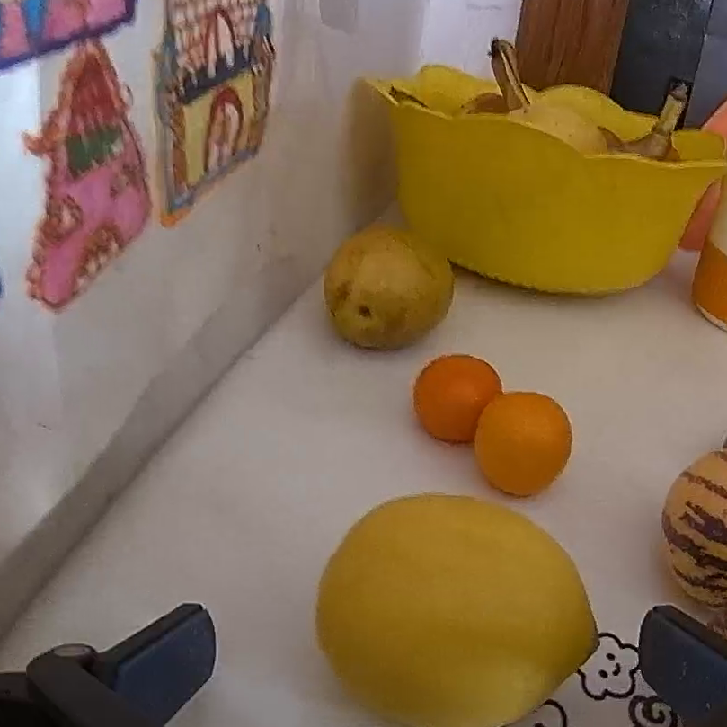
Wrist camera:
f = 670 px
* **the large yellow melon located at (454, 615)_width:** 5.6 cm
* **3D distance between the scalloped yellow plastic bowl located at (523, 209) and the large yellow melon located at (454, 615):** 22.9 cm
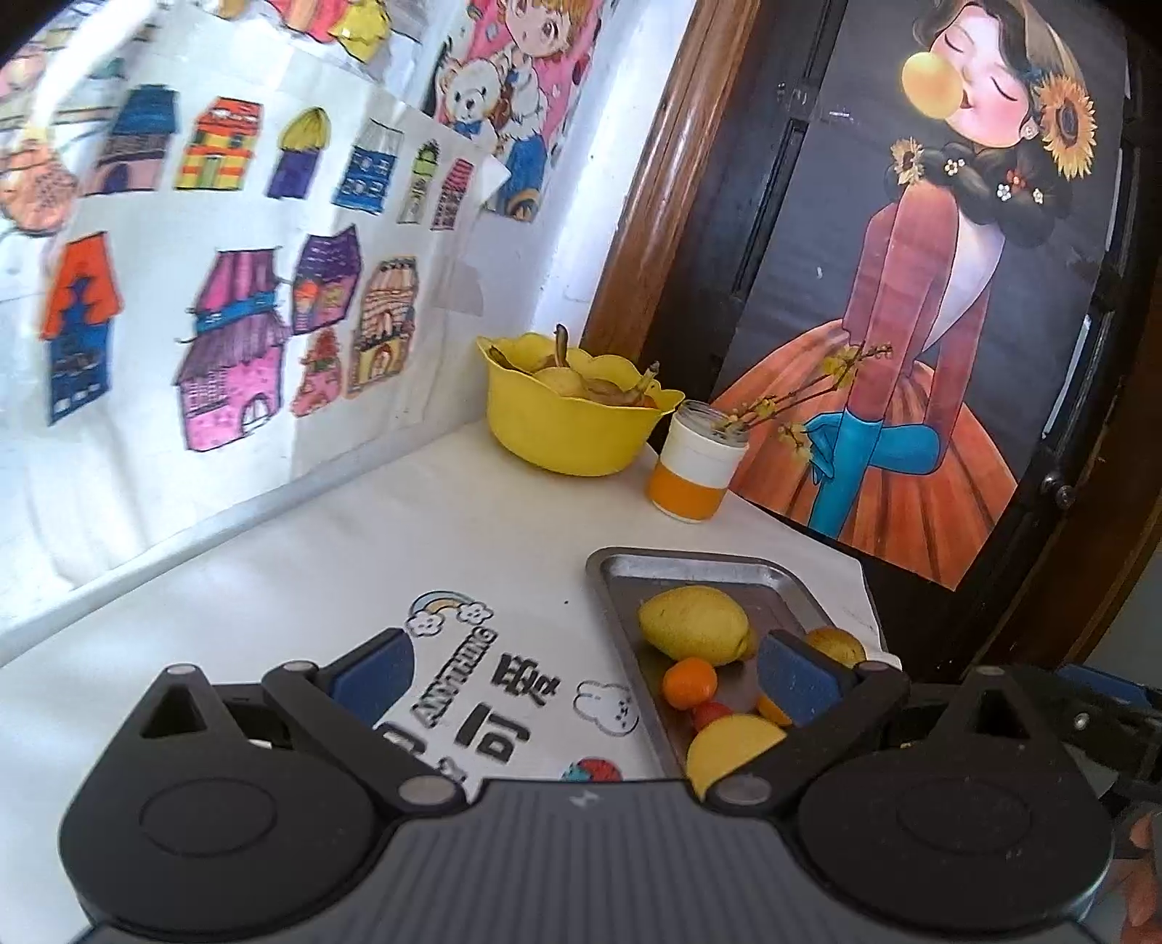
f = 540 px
* **the orange-and-white cup_width:** 7.3 cm
* **3D distance between the metal tray located at (627, 575) and the small orange located at (691, 680):** 13.2 cm
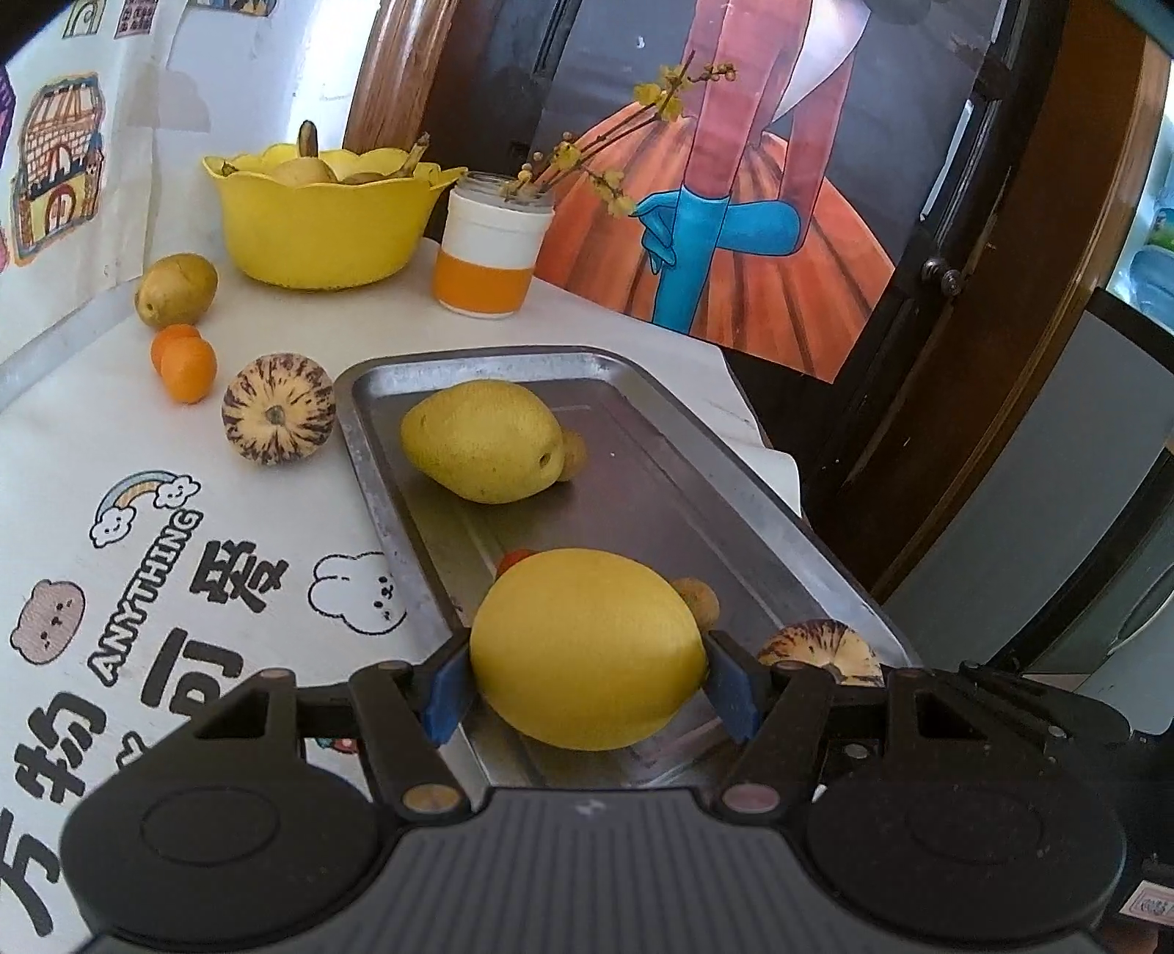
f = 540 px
* **the large yellow-green pear located at (486, 442)_width:** 6.8 cm
* **3D distance between the large yellow-green pear located at (486, 442) and the scalloped yellow plastic bowl located at (320, 236):** 23.3 cm
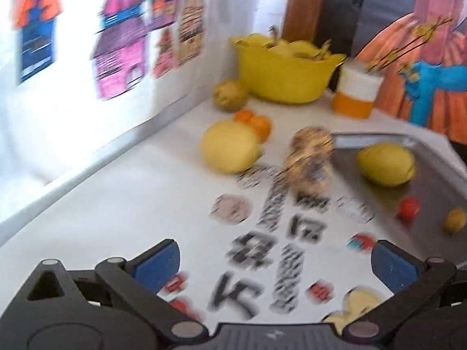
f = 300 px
* **the large lemon located at (229, 145)_width:** 5.9 cm
* **3D distance between the orange-and-white cup located at (357, 90) and the yellow bowl located at (276, 77):** 14.8 cm
